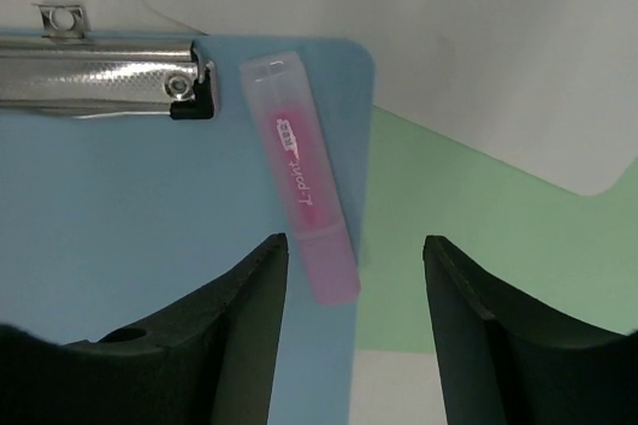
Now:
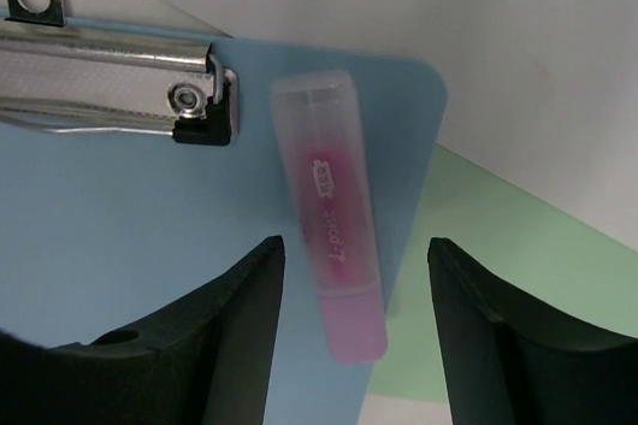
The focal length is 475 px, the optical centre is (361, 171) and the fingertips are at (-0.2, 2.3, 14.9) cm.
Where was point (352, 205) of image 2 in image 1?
[313, 157]
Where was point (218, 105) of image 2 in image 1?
[202, 84]
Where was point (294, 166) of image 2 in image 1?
[263, 128]
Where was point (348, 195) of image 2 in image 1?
[308, 148]
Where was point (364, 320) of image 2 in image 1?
[336, 260]
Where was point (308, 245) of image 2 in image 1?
[281, 194]
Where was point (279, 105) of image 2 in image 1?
[248, 79]
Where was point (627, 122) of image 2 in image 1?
[516, 74]
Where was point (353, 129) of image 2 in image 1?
[304, 93]
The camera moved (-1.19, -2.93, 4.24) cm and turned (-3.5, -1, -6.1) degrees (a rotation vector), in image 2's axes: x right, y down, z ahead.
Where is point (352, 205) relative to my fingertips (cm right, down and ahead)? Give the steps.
In image 1: (313, 157)
Lens distortion: small
Corrected for the turn = (313, 157) rotated by (3.5, 1, 6.1) degrees = (324, 123)
Parallax in y = 123 − 205 = -82 px
Pixels from centre = 123 − 171 = -48 px
Depth = (focal length × move down − pixels from centre × move ahead) / parallax = (475 × (-2.93) − (-48) × 4.24) / (-82) = (-1391.75 − (-203.52)) / (-82) = -1188.23 / (-82) = 14.5 cm
Right of the camera = (x − centre x) × depth / focal length = (352 − 361) × 14.5 / 475 = -0.3 cm
Down from the camera = (y − centre y) × depth / focal length = (205 − 171) × 14.5 / 475 = 1.0 cm
Offset = (right, down, depth) − fingertips = (-0.3, 1.0, 14.5) − (-0.2, 2.3, 14.9) = (-0.1, -1.3, -0.4) cm
Between the fingers? maybe
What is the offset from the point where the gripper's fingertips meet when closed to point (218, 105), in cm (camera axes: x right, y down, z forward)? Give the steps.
In image 1: (202, 84)
Lens distortion: small
Corrected for the turn = (202, 84) rotated by (3.5, 1, 6.1) degrees = (221, 38)
Parallax in y = 38 − 105 = -67 px
Pixels from centre = 38 − 171 = -133 px
Depth = (focal length × move down − pixels from centre × move ahead) / parallax = (475 × (-2.93) − (-133) × 4.24) / (-67) = (-1391.75 − (-563.92)) / (-67) = -827.83 / (-67) = 12.4 cm
Right of the camera = (x − centre x) × depth / focal length = (218 − 361) × 12.4 / 475 = -3.7 cm
Down from the camera = (y − centre y) × depth / focal length = (105 − 171) × 12.4 / 475 = -1.7 cm
Offset = (right, down, depth) − fingertips = (-3.7, -1.7, 12.4) − (-0.2, 2.3, 14.9) = (-3.5, -4.0, -2.5) cm
Between the fingers? no
